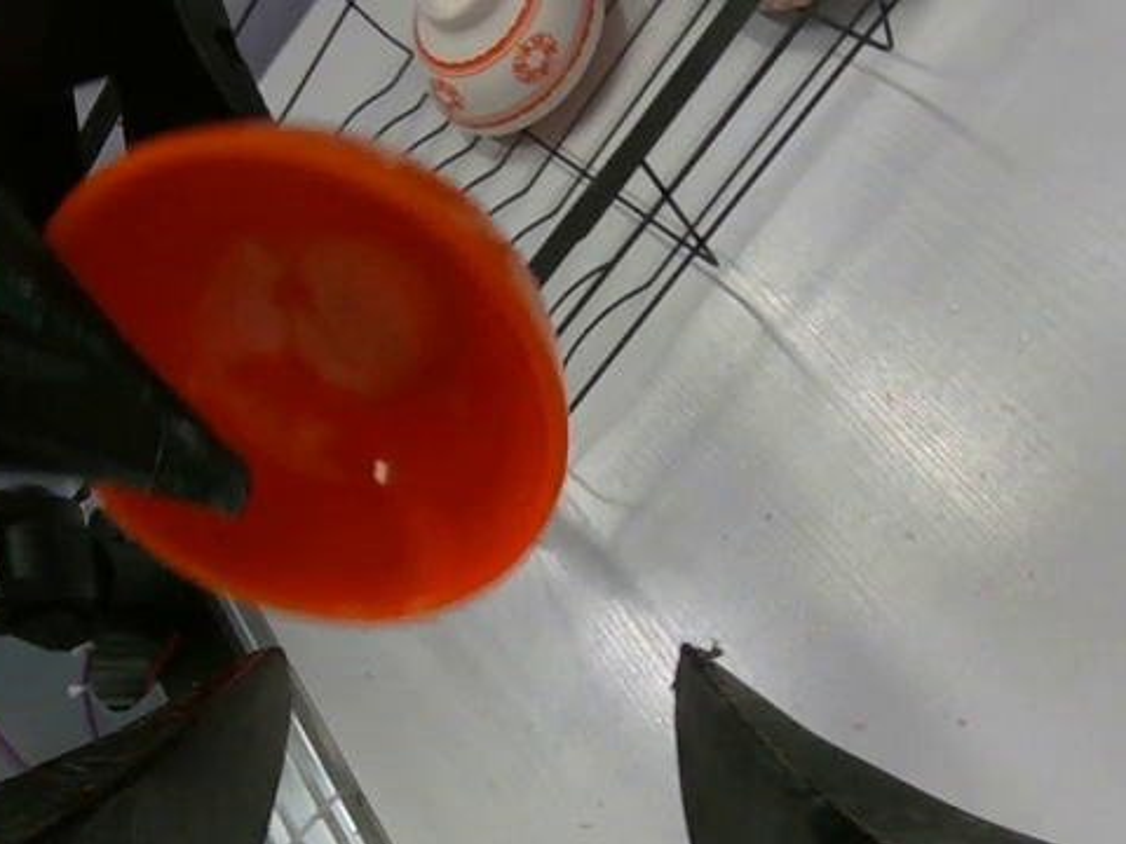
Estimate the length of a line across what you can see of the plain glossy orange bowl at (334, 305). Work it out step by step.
True span ≈ 10.7 cm
Edges: (269, 128), (368, 620)
Span in pixels = √((368 − 269)² + (620 − 128)²) = 502 px
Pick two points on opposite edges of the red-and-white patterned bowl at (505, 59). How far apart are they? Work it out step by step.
True span ≈ 8.6 cm
Edges: (425, 67), (585, 67)
Span in pixels = 585 − 425 = 160 px
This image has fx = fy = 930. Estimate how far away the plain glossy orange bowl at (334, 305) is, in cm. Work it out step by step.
Distance = focal length × true span / span in pixels = 930 × 10.7 / 502 = 19.8 cm
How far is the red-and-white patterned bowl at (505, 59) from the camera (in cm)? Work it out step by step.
Distance = focal length × true span / span in pixels = 930 × 8.6 / 160 = 50.0 cm
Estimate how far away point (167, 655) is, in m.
0.63
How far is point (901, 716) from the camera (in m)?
0.40
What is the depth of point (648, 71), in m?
0.50
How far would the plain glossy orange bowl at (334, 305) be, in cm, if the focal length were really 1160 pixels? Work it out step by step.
Distance = focal length × true span / span in pixels = 1160 × 10.7 / 502 = 24.7 cm
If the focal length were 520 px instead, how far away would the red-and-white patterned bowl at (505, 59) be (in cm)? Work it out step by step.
Distance = focal length × true span / span in pixels = 520 × 8.6 / 160 = 27.9 cm
